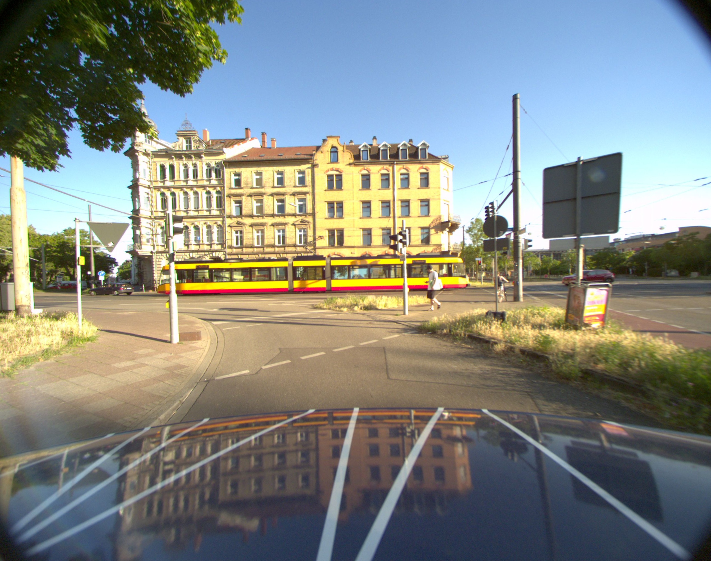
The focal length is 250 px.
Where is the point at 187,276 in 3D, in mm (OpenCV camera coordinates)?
(-16808, -661, 24722)

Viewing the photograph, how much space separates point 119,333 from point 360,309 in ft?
26.6

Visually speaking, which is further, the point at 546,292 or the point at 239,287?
the point at 239,287

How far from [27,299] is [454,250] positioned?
3184 cm

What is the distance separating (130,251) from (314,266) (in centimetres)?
2438

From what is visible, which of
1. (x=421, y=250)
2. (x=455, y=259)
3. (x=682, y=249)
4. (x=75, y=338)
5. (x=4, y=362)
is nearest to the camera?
(x=4, y=362)

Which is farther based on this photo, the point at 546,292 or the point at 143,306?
the point at 546,292

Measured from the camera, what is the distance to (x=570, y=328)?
18.5ft

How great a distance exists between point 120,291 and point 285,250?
58.3 feet

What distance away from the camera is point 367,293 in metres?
21.8

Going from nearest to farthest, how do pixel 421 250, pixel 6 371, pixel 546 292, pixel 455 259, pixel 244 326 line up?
pixel 6 371 < pixel 244 326 < pixel 546 292 < pixel 455 259 < pixel 421 250

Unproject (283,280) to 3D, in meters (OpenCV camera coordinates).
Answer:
(-6.68, -0.27, 22.64)

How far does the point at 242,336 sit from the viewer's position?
7.37 metres

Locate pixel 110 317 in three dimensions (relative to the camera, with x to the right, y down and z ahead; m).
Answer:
(-10.60, 1.48, 10.76)

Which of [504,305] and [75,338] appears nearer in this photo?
[75,338]

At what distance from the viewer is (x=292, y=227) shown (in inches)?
1198

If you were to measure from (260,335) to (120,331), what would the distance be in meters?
4.46

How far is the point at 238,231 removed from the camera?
30.7 metres

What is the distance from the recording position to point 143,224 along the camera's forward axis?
2996 centimetres

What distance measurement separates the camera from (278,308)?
1361 cm

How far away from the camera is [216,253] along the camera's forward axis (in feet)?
100

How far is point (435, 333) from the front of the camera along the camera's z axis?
20.2 feet

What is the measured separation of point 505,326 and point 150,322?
38.8 ft
